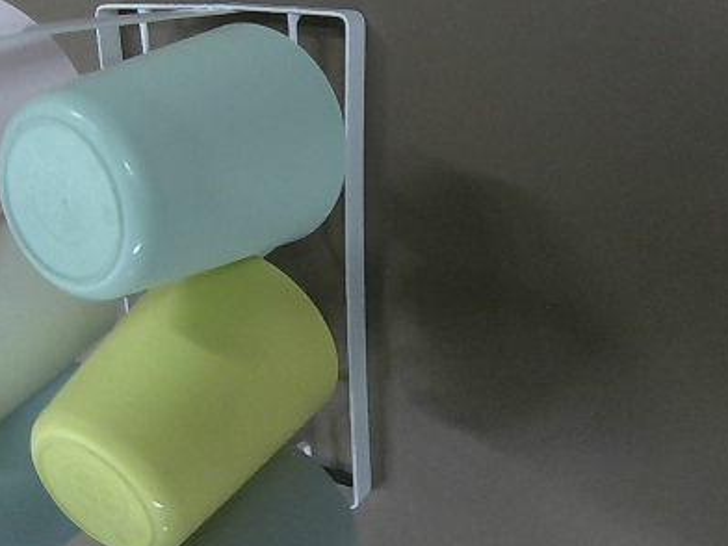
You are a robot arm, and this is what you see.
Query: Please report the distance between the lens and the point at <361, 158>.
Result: It's 14.1 inches away.
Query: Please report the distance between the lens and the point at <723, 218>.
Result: It's 11.9 inches away.
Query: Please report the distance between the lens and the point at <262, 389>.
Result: It's 10.8 inches away.
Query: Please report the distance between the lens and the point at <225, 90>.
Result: It's 9.4 inches away.
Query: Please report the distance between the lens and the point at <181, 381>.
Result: It's 10.1 inches away.
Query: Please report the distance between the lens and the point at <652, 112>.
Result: It's 11.9 inches away.
